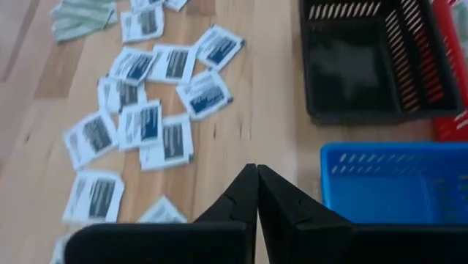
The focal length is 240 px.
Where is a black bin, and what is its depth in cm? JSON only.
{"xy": [379, 78], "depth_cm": 24.4}
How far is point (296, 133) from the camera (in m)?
0.24
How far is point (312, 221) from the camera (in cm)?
5.8
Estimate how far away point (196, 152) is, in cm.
24.0
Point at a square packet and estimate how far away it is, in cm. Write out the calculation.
Pixel: (91, 139)
Edge pixels: (68, 152), (113, 124)
Apparent size = sqrt((113 - 68)^2 + (152 - 124)^2) = 53 px
Actual size: about 5.5 cm
Depth = focal length * actual size / apparent size = 240 * 5.5 / 53 = 24.9 cm
